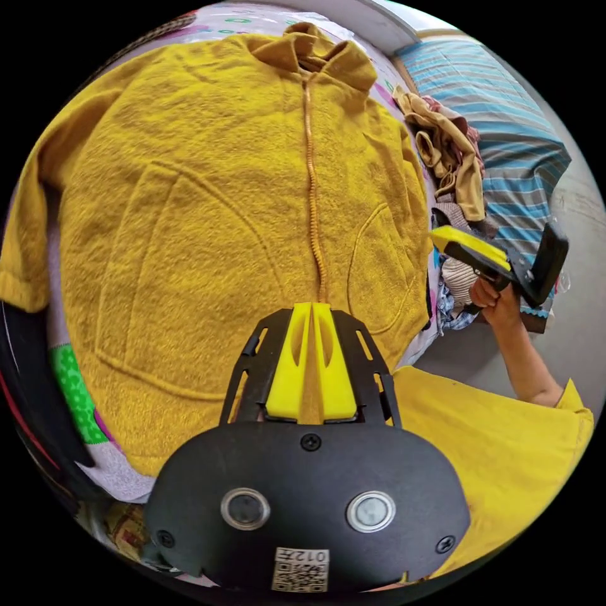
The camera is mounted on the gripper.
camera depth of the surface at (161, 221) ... 11.1 centimetres
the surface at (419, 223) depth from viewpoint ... 32.0 centimetres
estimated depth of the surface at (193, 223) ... 13.0 centimetres
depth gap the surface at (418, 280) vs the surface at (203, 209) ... 22.5 centimetres
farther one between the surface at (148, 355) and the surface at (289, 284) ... The surface at (289, 284)
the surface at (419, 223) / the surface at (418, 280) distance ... 13.0 centimetres
